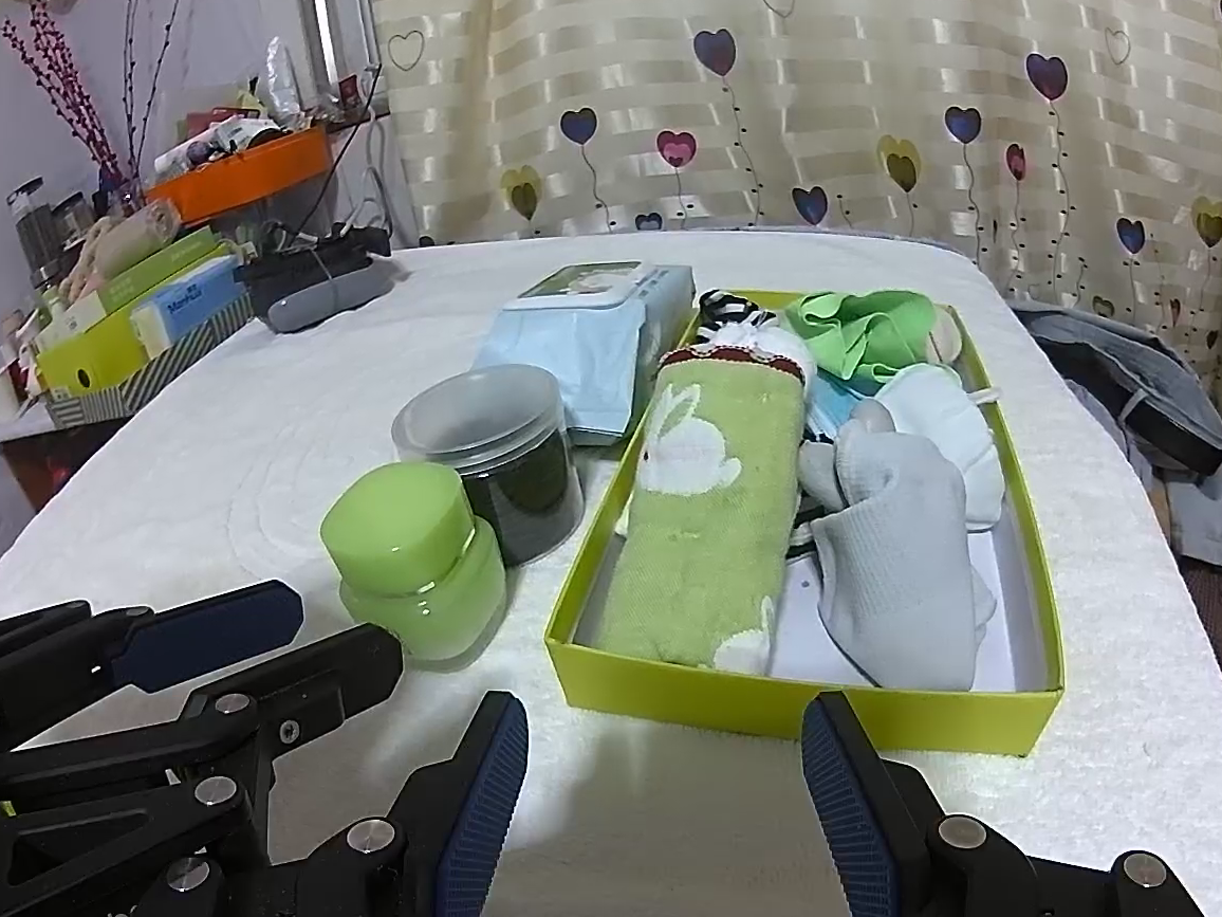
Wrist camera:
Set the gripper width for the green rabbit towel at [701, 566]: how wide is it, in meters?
0.053 meters
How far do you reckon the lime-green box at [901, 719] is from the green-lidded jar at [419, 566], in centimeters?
15.0 centimeters
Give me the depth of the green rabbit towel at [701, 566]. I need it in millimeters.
188 millimeters
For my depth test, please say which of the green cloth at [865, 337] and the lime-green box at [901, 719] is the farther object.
the green cloth
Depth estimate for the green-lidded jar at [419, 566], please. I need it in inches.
7.6 inches
